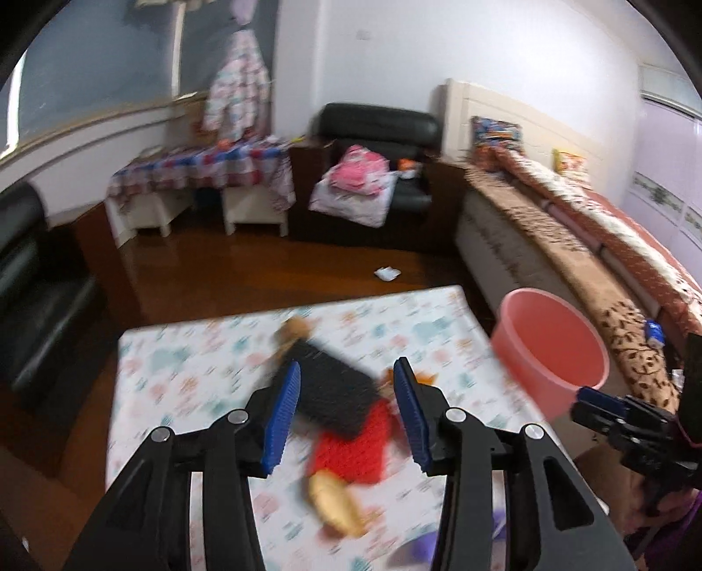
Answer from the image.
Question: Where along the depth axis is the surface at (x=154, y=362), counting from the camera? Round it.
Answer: around 0.3 metres

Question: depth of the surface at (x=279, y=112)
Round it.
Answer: around 1.5 metres

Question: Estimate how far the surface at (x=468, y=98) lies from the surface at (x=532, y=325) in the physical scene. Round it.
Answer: around 1.7 metres

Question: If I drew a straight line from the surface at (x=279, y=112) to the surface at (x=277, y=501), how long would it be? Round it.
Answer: around 2.0 metres

